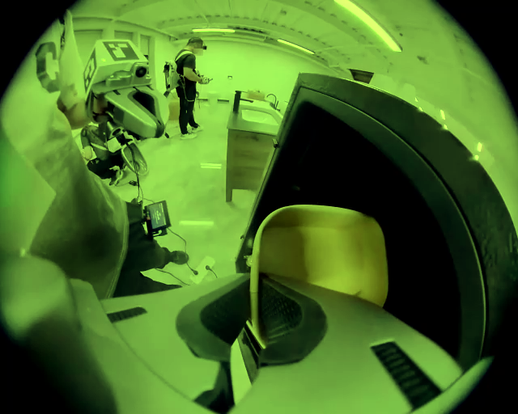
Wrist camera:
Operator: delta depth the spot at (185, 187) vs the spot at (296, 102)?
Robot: ~1.22m.
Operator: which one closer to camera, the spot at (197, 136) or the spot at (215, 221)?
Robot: The spot at (215, 221).
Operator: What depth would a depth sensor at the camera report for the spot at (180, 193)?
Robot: ~1.29m.
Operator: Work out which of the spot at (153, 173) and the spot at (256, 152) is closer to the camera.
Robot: The spot at (256, 152).
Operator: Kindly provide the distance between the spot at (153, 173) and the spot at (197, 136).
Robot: ~1.15m.
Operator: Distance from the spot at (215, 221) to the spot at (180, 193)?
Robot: ~0.58m.
